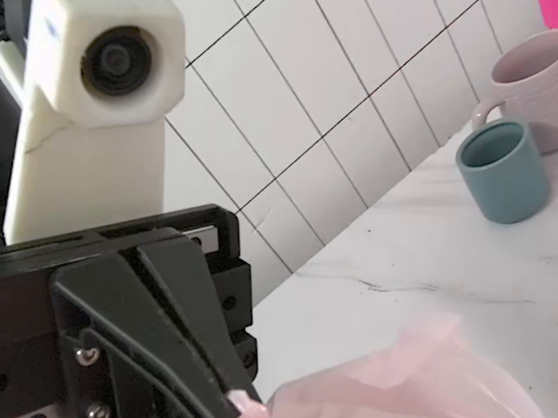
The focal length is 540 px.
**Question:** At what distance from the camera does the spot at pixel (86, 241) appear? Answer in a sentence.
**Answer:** It's roughly 176mm from the lens.

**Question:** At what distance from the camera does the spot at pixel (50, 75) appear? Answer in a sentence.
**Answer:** It's roughly 143mm from the lens.

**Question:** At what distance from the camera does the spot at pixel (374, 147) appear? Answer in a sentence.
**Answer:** It's roughly 746mm from the lens.

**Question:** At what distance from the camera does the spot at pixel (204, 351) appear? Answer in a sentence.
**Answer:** It's roughly 147mm from the lens.

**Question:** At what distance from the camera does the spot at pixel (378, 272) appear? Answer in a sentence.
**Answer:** It's roughly 598mm from the lens.

